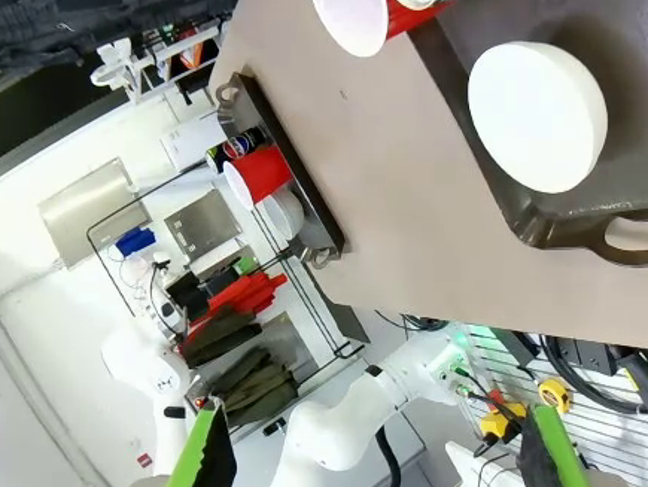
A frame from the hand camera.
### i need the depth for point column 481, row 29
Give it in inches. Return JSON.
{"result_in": 16.2}

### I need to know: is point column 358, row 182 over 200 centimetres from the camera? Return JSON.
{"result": false}

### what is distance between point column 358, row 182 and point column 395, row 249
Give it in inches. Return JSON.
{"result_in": 4.5}

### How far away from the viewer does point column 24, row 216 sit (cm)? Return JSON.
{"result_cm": 349.9}

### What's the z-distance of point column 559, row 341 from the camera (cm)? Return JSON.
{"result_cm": 78.4}

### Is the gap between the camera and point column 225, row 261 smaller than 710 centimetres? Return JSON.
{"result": true}

